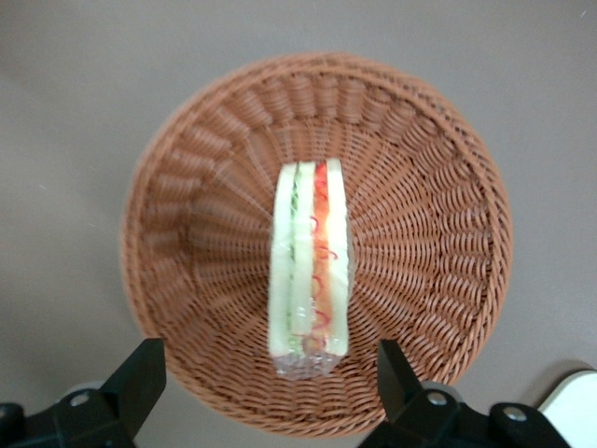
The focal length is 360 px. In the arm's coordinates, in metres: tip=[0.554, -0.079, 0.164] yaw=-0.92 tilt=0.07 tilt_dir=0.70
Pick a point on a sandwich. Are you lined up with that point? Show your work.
Sandwich: at (310, 267)
Where the gripper would land: (279, 312)
Gap right in the picture ≈ 0.018 m
Gap up in the picture ≈ 0.025 m
Picture right, in the arm's axes = (cos(yaw), sin(yaw)) = (cos(-0.92), sin(-0.92)) = (0.606, -0.796)
Picture up, in the arm's axes = (-sin(yaw), cos(yaw)) = (0.796, 0.606)
Move = gap right · picture right + gap up · picture up = 0.018 · (0.606, -0.796) + 0.025 · (0.796, 0.606) = (0.031, 0.001) m
Target = tip + move = (0.554, -0.079) + (0.031, 0.001) = (0.585, -0.078) m
Length of the move = √(0.031² + 0.001²) = 0.031 m
Lined up (within 0.02 m)? 0.031 ≥ 0.02, so no
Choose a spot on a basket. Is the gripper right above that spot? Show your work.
Basket: at (187, 215)
Where the gripper would land: (279, 312)
Gap right in the picture ≈ -0.084 m
Gap up in the picture ≈ 0.051 m
Picture right, in the arm's axes = (cos(yaw), sin(yaw)) = (cos(-0.92), sin(-0.92)) = (0.606, -0.796)
Picture up, in the arm's axes = (-sin(yaw), cos(yaw)) = (0.796, 0.606)
Move = gap right · picture right + gap up · picture up = -0.084 · (0.606, -0.796) + 0.051 · (0.796, 0.606) = (-0.010, 0.098) m
Target = tip + move = (0.554, -0.079) + (-0.010, 0.098) = (0.544, 0.019) m
Length of the move = √((-0.010)² + 0.098²) = 0.099 m
Lined up (within 0.02 m)? 0.099 ≥ 0.02, so no
